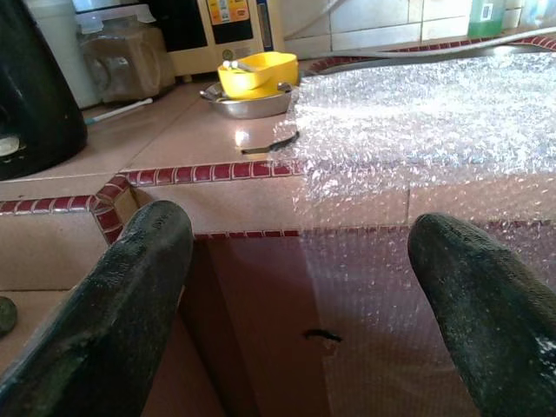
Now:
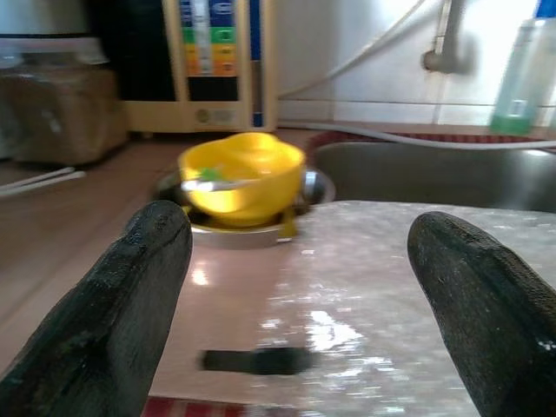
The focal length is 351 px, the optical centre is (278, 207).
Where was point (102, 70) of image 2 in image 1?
[153, 28]
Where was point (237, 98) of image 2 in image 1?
[251, 36]
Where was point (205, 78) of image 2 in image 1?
[225, 24]
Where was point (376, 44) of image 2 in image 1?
out of view
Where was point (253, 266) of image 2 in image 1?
[268, 120]
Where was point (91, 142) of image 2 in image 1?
[152, 81]
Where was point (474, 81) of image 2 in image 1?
out of view
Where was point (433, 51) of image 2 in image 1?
out of view
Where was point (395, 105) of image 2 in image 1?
[384, 29]
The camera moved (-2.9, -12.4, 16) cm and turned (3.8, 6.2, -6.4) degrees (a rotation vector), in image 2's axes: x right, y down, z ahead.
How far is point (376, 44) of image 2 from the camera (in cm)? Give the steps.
In image 1: out of view, so can't triangulate
Depth ≈ 58.2 cm
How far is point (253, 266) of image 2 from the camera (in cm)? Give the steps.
In image 1: (268, 120)
Lens distortion: small
Without the rotation = (268, 120) rotated by (-3.8, -6.2, 6.4) degrees = (239, 141)
Shift in y = 141 - 266 = -125 px
Pixels from centre = 141 - 207 = -66 px
Depth = (focal length · move down - pixels from centre · move ahead) / shift = (351 · (-12.4) - (-66) · 16) / (-125) = (-4352.4 - (-1056)) / (-125) = -3296.4 / (-125) = 26.4 cm
